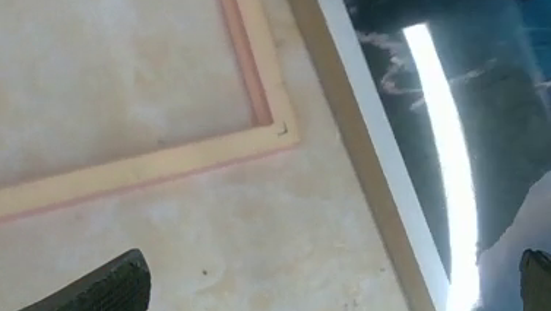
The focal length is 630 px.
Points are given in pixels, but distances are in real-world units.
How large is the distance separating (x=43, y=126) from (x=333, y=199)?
17.7 centimetres

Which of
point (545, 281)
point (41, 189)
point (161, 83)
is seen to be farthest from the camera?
point (161, 83)

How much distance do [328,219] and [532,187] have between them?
15.6 cm

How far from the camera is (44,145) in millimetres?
369

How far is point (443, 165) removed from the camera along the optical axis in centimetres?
42.3

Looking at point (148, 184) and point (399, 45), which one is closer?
point (148, 184)

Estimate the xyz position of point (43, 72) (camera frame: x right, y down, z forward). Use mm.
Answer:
(-132, -47, 377)

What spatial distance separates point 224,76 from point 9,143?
129mm

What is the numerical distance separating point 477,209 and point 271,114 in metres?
0.155

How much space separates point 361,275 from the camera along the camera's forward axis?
0.397 m

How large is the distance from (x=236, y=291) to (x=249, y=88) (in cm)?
12.7

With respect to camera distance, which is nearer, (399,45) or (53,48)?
(53,48)

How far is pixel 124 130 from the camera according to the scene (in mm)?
382

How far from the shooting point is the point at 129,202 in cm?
37.3

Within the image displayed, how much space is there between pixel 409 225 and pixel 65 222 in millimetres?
210

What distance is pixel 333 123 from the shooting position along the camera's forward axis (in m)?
0.415

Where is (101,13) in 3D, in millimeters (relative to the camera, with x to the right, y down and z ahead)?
(-103, -84, 393)

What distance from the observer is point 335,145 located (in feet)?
1.351

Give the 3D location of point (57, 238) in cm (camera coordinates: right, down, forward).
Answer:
(-12.0, 4.7, 36.0)

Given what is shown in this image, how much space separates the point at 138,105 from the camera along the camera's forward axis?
0.387 metres

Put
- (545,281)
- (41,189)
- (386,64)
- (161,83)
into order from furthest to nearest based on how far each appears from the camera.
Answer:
(386,64) > (161,83) > (41,189) > (545,281)

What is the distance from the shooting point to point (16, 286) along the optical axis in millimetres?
350
